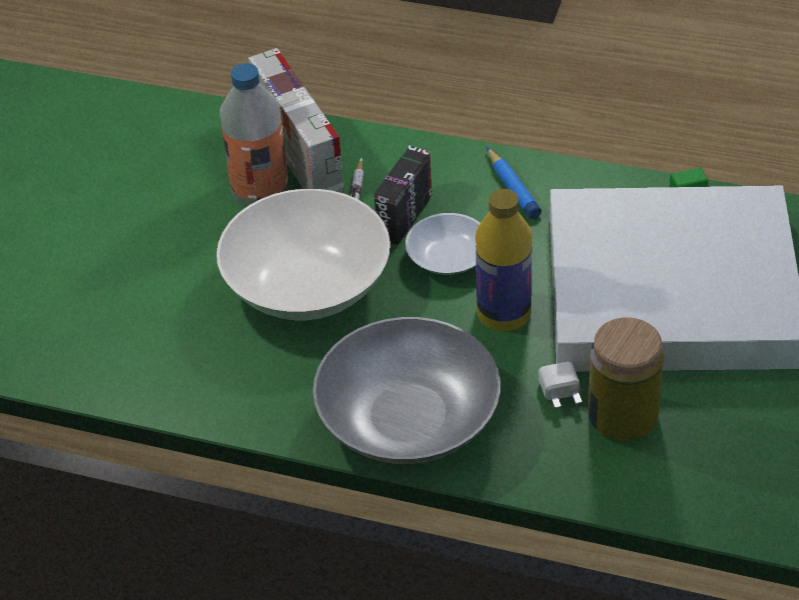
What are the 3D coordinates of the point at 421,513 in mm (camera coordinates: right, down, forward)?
(33, 310, 2692)

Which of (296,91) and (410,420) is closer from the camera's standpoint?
(410,420)

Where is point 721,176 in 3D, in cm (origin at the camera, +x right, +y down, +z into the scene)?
(54.9, -21.0, 315.5)

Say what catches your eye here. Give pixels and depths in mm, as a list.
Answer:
- plug (559, 383): 1884 mm
- box (404, 192): 2034 mm

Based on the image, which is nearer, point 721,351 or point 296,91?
point 721,351

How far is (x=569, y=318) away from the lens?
1.92m

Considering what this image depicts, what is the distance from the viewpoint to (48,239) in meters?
2.10

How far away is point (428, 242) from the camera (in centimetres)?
205.8

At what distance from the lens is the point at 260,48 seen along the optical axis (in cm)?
344.8

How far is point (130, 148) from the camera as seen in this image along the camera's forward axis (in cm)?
219.7

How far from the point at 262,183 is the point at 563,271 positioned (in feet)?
1.20

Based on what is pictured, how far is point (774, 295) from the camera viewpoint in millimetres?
1926

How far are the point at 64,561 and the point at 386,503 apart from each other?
3.324ft

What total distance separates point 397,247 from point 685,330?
0.35 m

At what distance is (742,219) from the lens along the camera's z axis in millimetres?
2005

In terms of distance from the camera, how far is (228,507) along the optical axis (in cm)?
159.3

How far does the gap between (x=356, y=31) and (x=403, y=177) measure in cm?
148.2

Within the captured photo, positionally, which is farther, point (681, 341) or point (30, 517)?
point (681, 341)
